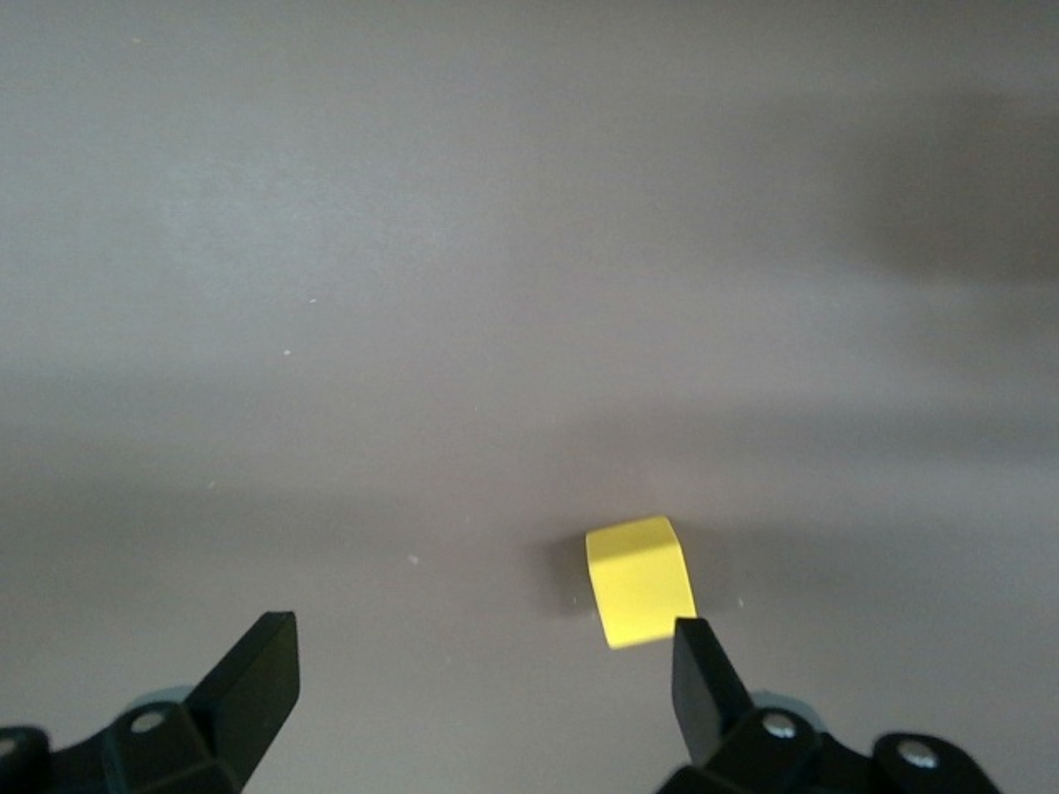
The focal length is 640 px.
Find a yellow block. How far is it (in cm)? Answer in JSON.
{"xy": [637, 569], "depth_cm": 33.4}
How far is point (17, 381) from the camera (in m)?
0.39
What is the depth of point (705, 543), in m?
0.38
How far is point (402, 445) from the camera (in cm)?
38.1
